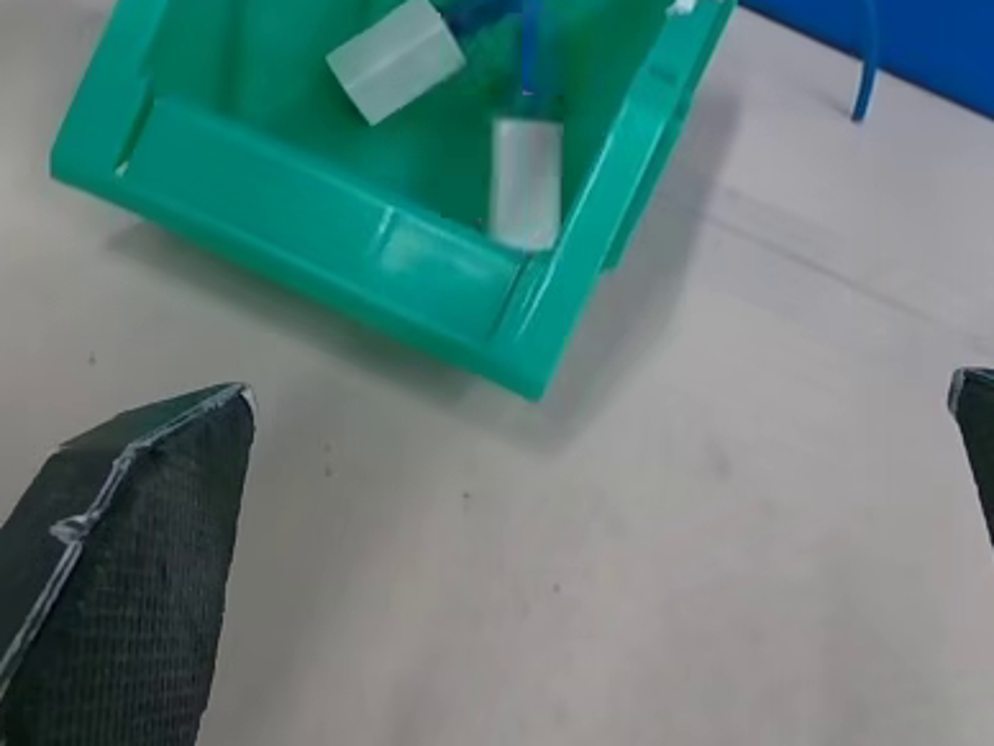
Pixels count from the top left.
<question>How much jaw opening does the coupler require?</question>
<answer>2.1 centimetres</answer>
<question>Please report the distance between the lens and the coupler.
A. 25.8 centimetres
B. 52.9 centimetres</question>
<answer>A. 25.8 centimetres</answer>
<question>how long the coupler in real life
A. 3.1 centimetres
B. 1.3 centimetres
C. 2.0 centimetres</question>
<answer>A. 3.1 centimetres</answer>
